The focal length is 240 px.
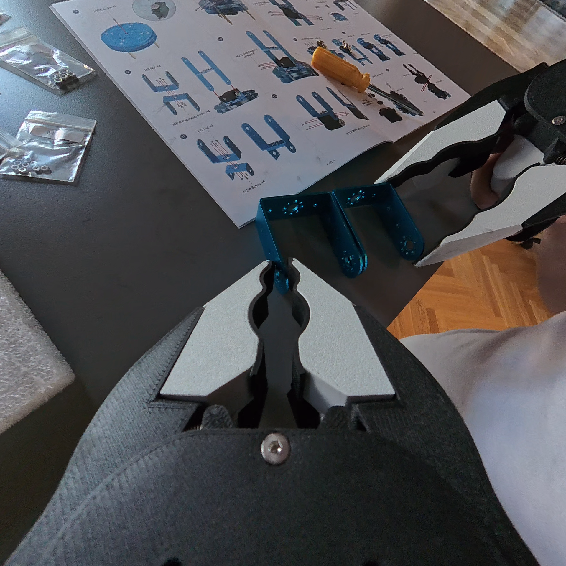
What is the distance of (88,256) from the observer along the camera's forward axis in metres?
0.14

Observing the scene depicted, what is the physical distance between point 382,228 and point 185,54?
246 mm

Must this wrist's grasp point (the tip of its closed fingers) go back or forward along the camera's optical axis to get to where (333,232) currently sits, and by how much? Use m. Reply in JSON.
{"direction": "forward", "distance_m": 0.028}

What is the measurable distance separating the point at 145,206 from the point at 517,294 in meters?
2.62

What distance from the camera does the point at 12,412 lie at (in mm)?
100

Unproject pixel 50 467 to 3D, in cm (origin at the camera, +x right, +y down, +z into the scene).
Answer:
(-10.3, 8.2, 10.5)

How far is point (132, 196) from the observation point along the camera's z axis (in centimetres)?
16.4

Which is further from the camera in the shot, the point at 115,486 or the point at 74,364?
the point at 74,364

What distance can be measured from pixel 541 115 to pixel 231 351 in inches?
9.39

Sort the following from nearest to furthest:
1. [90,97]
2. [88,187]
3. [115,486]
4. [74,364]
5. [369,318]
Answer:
[115,486]
[369,318]
[74,364]
[88,187]
[90,97]

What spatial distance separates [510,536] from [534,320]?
8.555ft

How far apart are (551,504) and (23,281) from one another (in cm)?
30.3

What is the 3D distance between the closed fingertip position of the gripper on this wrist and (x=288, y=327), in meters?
0.04

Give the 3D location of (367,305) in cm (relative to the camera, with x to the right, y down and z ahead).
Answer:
(6.2, 1.7, 17.4)

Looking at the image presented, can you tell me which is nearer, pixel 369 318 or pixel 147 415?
pixel 147 415

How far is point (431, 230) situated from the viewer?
0.22 m

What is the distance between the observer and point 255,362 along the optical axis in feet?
0.24

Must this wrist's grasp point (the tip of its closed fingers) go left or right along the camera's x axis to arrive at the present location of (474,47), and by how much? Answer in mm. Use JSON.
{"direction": "right", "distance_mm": 339}

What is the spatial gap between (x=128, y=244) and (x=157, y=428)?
130mm

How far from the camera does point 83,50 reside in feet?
0.68

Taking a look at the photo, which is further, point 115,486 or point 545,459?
point 545,459

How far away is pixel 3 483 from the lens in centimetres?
10.0

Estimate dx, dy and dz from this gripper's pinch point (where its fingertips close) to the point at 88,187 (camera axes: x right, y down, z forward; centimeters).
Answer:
(-13.0, -5.0, 0.7)

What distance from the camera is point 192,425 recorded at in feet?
0.20

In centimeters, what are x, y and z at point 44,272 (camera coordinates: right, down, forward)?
(-13.5, -0.6, 13.4)

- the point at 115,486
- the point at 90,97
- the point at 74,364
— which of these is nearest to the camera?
the point at 115,486

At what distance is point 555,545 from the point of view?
4.56 inches
